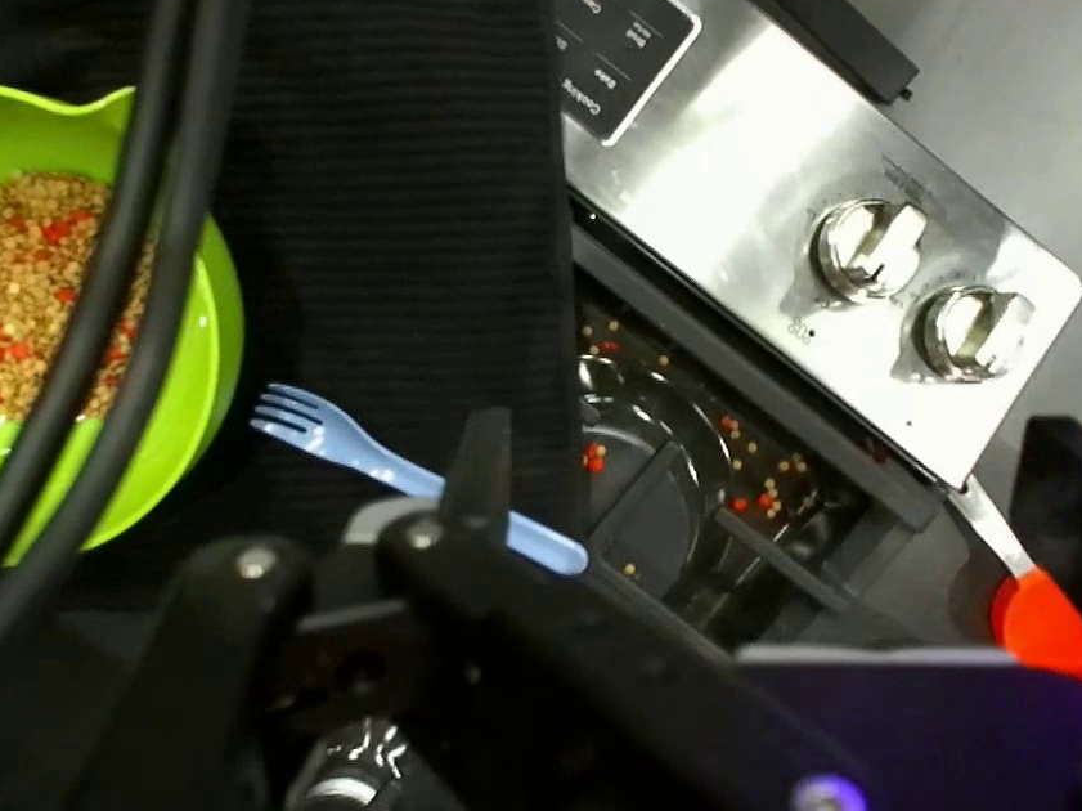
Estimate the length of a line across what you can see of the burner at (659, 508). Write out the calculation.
Actual span ≈ 12.0 cm
Opposite edges: (653, 372), (663, 593)
Span in pixels = sqrt((663 - 653)^2 + (593 - 372)^2) = 221 px
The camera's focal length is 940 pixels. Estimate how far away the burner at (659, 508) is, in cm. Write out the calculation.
Distance = focal length * actual span / span in pixels = 940 * 12.0 / 221 = 51.0 cm
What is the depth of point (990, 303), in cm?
48.5
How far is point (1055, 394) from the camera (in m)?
1.500
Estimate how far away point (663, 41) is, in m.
0.472
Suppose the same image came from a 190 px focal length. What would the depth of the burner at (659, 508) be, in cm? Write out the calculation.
Distance = focal length * actual span / span in pixels = 190 * 12.0 / 221 = 10.3 cm
